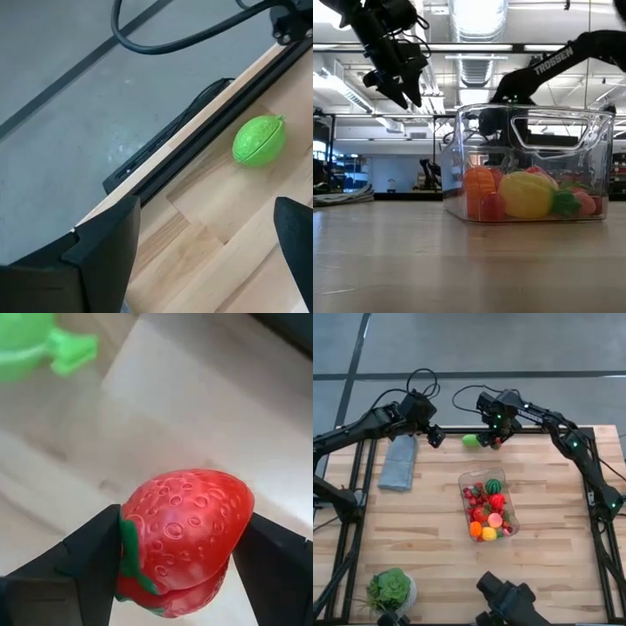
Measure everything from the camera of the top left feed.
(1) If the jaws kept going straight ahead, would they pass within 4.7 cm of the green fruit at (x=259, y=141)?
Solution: nope
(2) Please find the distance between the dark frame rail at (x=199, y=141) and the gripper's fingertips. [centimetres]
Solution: 23.4 cm
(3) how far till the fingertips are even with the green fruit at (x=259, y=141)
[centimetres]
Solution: 19.2 cm
